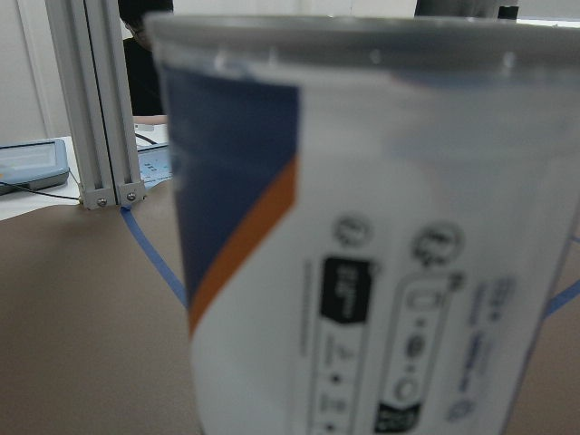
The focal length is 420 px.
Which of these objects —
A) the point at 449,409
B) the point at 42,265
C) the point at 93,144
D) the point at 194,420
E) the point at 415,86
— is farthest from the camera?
the point at 93,144

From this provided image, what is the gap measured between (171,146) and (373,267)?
3.15 inches

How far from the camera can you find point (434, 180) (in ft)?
0.380

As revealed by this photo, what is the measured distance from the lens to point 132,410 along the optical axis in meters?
0.251

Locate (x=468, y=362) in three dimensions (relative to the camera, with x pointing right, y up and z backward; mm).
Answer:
(61, -50, -145)

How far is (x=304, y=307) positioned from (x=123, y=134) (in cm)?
37.8

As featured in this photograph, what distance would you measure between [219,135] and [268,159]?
18 millimetres

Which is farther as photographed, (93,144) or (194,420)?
(93,144)

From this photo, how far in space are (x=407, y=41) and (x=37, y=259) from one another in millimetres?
392

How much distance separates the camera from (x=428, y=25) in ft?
0.408

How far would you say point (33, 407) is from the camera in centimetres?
25.1

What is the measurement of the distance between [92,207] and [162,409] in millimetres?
296

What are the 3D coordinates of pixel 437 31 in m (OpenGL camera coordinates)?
(0.044, 0.056, -0.125)

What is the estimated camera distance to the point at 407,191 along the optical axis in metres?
0.114

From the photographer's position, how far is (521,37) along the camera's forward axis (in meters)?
0.135

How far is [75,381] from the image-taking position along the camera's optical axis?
26.9cm

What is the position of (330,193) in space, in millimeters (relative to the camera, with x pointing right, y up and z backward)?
(11, 7, -112)

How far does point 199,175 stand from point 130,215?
375 millimetres

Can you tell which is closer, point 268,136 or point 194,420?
point 268,136

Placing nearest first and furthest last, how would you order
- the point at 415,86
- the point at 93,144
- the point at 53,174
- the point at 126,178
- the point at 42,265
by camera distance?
the point at 415,86
the point at 42,265
the point at 93,144
the point at 126,178
the point at 53,174

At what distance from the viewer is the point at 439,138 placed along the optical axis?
114mm

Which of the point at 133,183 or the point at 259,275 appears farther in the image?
the point at 133,183

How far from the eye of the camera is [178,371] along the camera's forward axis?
11.01 inches
